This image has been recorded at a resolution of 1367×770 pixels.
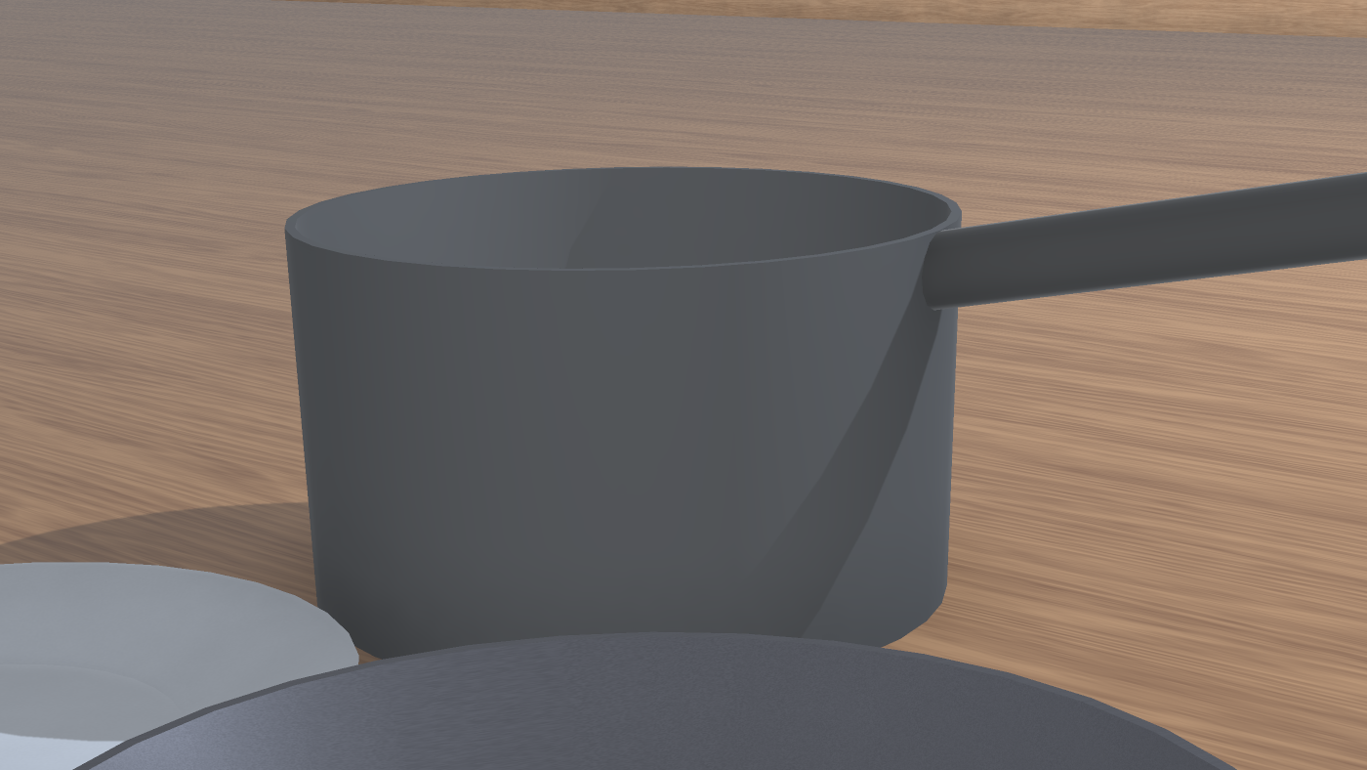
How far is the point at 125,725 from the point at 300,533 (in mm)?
177

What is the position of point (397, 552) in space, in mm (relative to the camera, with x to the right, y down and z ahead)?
(-78, 46, 582)

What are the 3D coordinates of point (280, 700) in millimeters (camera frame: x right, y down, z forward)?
(-85, 67, 452)

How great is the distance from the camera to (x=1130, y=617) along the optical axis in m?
0.621

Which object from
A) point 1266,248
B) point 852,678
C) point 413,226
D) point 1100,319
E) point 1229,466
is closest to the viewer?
point 852,678

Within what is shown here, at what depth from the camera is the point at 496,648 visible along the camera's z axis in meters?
0.476

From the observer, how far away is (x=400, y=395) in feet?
1.862

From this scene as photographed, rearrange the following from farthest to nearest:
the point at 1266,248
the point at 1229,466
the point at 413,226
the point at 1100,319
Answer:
the point at 1100,319 → the point at 1229,466 → the point at 413,226 → the point at 1266,248

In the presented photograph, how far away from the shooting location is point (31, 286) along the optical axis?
3.836ft

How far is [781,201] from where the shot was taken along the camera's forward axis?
71.9cm

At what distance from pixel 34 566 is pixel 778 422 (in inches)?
8.99

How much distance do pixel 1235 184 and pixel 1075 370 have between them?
1.964ft

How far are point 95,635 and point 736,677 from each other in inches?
8.35

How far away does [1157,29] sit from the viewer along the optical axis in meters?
2.908

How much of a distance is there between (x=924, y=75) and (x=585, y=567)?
1816 mm

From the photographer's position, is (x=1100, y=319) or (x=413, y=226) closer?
(x=413, y=226)

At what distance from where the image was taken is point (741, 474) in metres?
0.559

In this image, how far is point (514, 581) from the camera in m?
0.566

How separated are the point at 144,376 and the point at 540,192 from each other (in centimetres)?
29.9

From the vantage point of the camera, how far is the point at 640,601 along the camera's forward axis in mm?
563

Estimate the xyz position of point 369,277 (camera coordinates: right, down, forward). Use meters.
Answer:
(-0.083, -0.029, 0.566)

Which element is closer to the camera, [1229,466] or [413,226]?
[413,226]
